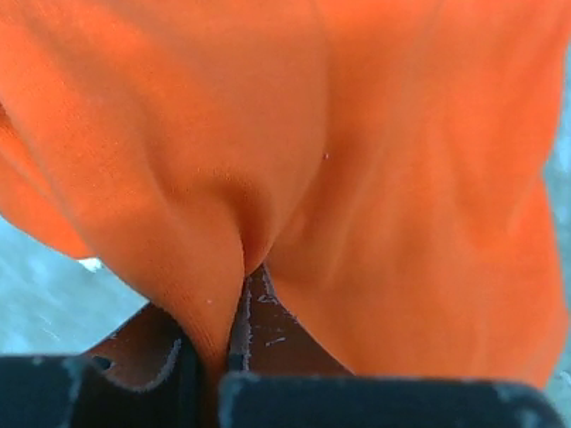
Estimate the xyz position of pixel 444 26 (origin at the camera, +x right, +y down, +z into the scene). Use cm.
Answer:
(5.6, -6.6, 19.6)

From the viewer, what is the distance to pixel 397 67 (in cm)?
19.2

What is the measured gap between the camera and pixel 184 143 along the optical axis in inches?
5.13

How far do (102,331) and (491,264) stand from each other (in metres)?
0.155

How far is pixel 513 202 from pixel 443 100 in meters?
0.049

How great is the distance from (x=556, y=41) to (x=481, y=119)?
4.5cm

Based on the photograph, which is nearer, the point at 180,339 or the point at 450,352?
the point at 180,339

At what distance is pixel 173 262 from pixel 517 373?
0.552 feet

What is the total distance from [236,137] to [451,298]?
11.3 cm

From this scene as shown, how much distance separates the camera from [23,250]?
0.696 feet

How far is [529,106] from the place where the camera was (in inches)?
8.48

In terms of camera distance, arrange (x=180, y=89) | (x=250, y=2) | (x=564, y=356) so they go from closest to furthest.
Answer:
(x=180, y=89) < (x=250, y=2) < (x=564, y=356)

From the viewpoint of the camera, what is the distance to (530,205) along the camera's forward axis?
0.725ft

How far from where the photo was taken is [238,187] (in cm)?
13.5

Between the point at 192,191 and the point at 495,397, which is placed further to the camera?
the point at 192,191

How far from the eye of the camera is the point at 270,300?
0.353 ft

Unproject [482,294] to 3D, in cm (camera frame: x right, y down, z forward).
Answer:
(7.4, 3.0, 21.4)

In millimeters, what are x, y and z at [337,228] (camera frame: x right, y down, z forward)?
(17, 5, 190)

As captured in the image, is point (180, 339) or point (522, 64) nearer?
point (180, 339)

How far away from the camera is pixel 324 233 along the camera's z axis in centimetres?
18.9

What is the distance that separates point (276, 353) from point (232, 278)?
0.039 m

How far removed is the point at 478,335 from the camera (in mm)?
214

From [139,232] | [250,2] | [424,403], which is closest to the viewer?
[424,403]
